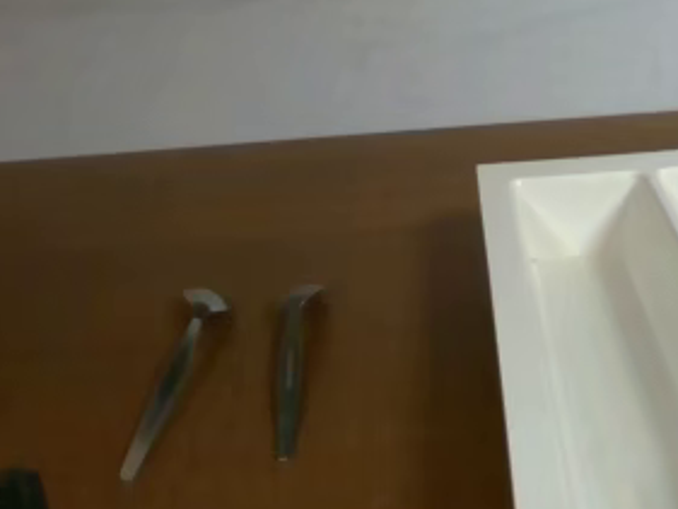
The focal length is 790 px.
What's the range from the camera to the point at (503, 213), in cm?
About 38.4cm.
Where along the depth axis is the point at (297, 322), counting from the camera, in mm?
Maybe 414mm.
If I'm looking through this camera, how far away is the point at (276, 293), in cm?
The depth is 44.7cm.
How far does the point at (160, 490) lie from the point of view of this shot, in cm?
33.3cm, roughly.
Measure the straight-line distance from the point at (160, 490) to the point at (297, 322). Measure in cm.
Around 11.4cm.
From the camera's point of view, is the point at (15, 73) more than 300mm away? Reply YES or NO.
YES
